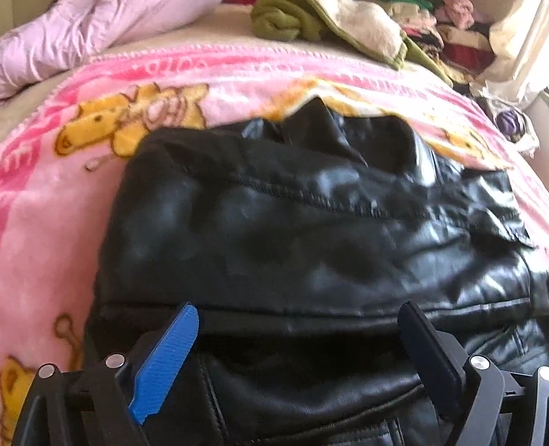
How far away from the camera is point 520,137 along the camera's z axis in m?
1.004

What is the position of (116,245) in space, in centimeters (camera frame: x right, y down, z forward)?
(-9.4, 1.2, 14.2)

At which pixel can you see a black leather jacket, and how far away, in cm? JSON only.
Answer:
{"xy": [306, 226], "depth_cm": 17.9}

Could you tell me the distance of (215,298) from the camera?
129mm

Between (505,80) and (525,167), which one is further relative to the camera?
(505,80)

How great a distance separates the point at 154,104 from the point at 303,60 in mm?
329

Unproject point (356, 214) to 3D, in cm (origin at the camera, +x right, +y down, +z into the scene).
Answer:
(6.0, -0.7, 19.6)

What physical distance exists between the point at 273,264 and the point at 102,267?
10.3 centimetres

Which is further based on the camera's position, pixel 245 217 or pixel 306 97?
pixel 306 97

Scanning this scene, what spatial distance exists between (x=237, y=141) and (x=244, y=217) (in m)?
0.073

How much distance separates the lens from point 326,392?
11.7 cm

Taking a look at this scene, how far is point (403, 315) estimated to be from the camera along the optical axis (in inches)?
3.88

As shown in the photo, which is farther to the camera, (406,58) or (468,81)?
(468,81)

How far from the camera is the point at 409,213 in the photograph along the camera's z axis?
20.0cm

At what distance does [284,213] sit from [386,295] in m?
0.085

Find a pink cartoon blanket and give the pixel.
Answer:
(32,235)

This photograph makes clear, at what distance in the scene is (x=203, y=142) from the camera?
0.675 ft

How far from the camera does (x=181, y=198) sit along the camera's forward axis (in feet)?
0.570

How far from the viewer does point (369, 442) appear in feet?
0.362
